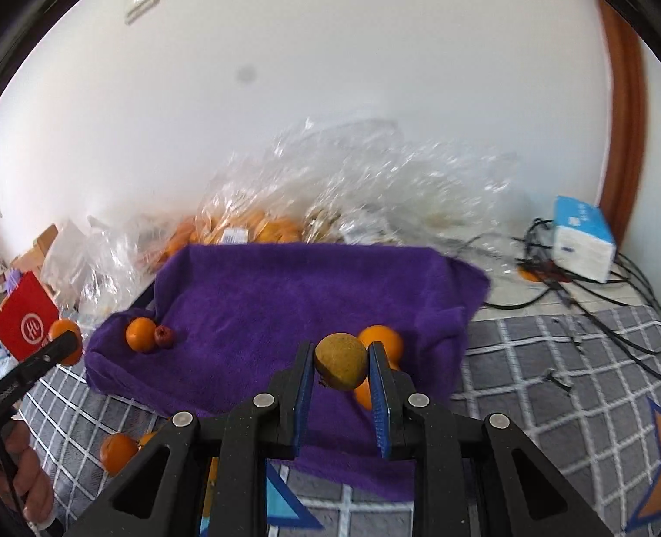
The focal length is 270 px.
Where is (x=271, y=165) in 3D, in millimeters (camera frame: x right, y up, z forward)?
(-85, 148, 360)

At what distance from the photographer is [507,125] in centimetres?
28.8

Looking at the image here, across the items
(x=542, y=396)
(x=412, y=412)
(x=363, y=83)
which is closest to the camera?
(x=412, y=412)

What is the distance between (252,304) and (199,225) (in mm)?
202

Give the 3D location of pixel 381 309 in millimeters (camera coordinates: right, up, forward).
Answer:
(46, -37, 240)

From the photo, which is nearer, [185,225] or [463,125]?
[463,125]

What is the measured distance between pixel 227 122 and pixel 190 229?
18.3 centimetres

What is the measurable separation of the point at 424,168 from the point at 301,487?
0.335m

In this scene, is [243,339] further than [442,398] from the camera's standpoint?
Yes

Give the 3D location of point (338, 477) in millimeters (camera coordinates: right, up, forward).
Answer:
(4, -118, 118)

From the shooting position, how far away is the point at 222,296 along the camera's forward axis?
29.2 cm

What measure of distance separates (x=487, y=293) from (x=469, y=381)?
10.0 centimetres

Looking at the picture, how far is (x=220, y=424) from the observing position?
0.067 metres

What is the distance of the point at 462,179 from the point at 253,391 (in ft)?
1.026

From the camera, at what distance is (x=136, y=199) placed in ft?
1.529

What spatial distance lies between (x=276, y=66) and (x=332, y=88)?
0.091 meters

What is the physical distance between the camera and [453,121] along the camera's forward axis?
1.012 ft

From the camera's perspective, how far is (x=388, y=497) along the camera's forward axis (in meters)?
0.112

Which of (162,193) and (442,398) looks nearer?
(442,398)

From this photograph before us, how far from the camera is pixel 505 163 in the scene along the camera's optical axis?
25.9cm

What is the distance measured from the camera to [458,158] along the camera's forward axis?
0.266m

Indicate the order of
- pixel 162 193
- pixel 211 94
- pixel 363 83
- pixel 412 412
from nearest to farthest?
pixel 412 412
pixel 363 83
pixel 211 94
pixel 162 193

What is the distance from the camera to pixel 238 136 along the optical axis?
37.2 cm
